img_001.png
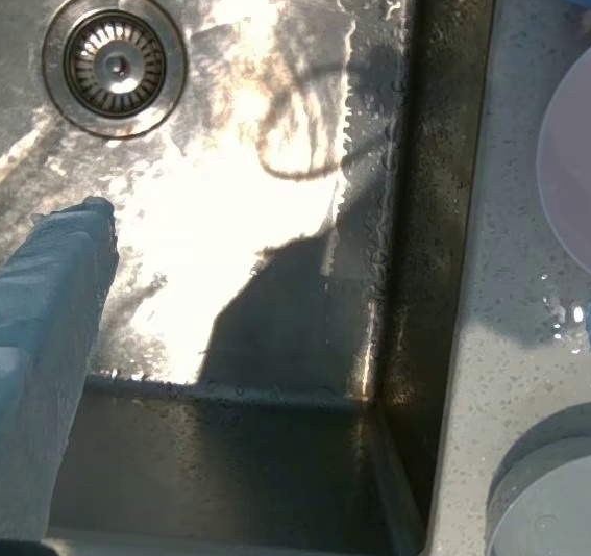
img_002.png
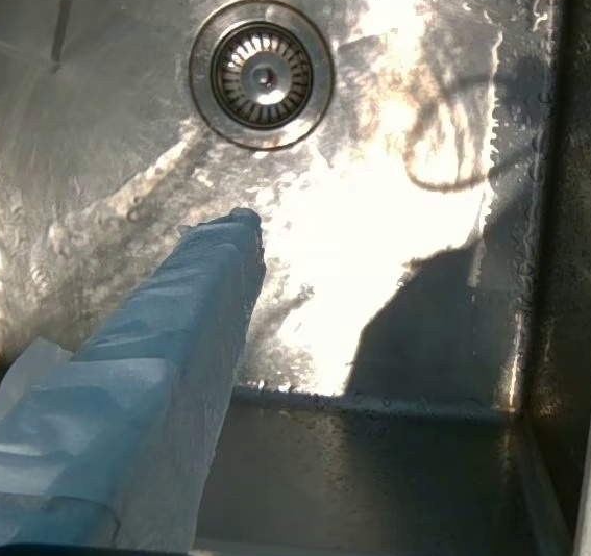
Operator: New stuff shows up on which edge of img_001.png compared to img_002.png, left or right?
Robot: right
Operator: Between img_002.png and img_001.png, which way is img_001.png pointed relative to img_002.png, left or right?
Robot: right
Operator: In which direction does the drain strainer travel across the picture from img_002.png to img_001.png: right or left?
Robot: left
